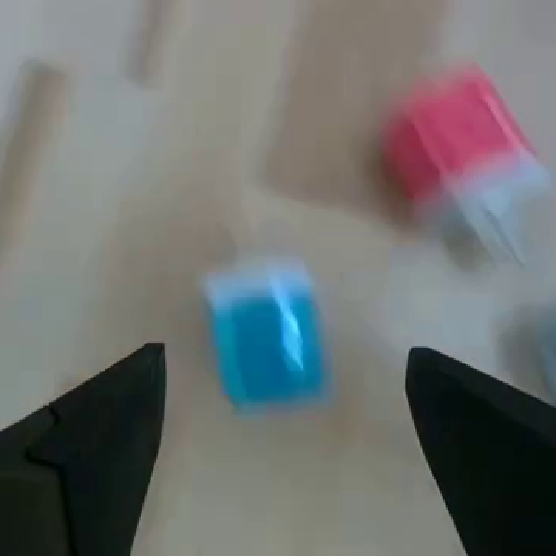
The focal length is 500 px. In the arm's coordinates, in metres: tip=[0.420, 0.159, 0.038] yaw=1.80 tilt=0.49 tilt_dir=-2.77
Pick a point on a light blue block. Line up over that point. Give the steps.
Light blue block: pixel (266, 335)
Where the gripper would land: (288, 363)
Gap right in the image ≈ -0.006 m
Gap up in the image ≈ 0.006 m
Image right, in the arm's axes = (cos(yaw), sin(yaw)) = (cos(1.80), sin(1.80)) = (-0.227, 0.974)
Image up, in the arm's axes = (-sin(yaw), cos(yaw)) = (-0.974, -0.227)
Move = gap right · image right + gap up · image up = -0.006 · (-0.227, 0.974) + 0.006 · (-0.974, -0.227) = (-0.004, -0.007) m
Target = tip + move = (0.420, 0.159) + (-0.004, -0.007) = (0.416, 0.152) m
Length of the move = √((-0.004)² + (-0.007)²) = 0.008 m
Lined up before the move (within 0.02 m)? 0.008 < 0.02, so yes
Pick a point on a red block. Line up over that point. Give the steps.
Red block: pixel (457, 142)
Where the gripper would land: (288, 363)
Gap right in the image ≈ 0.044 m
Gap up in the image ≈ 0.056 m
Image right, in the arm's axes = (cos(yaw), sin(yaw)) = (cos(1.80), sin(1.80)) = (-0.227, 0.974)
Image up, in the arm's axes = (-sin(yaw), cos(yaw)) = (-0.974, -0.227)
Move = gap right · image right + gap up · image up = 0.044 · (-0.227, 0.974) + 0.056 · (-0.974, -0.227) = (-0.065, 0.030) m
Target = tip + move = (0.420, 0.159) + (-0.065, 0.030) = (0.355, 0.189) m
Length of the move = √((-0.065)² + 0.030²) = 0.072 m
Lined up before the move (within 0.02 m)? 0.072 ≥ 0.02, so no
